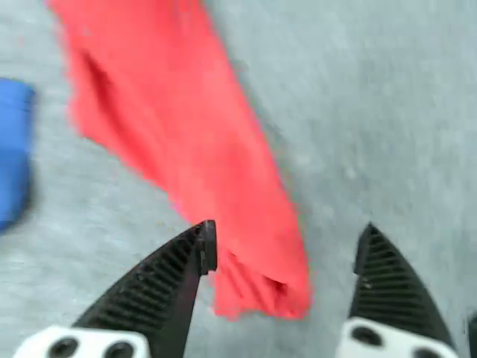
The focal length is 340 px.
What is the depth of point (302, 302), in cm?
29.8
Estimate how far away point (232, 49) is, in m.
0.294
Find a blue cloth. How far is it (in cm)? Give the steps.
Pixel: (16, 92)
Edges: (16, 80), (16, 218)
Size in the image = 218 − 80 = 138 px
True size ≈ 11.1 cm
Distance = focal length × true size / size in the image = 340 × 11.1 / 138 = 27.3 cm
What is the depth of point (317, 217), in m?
0.303
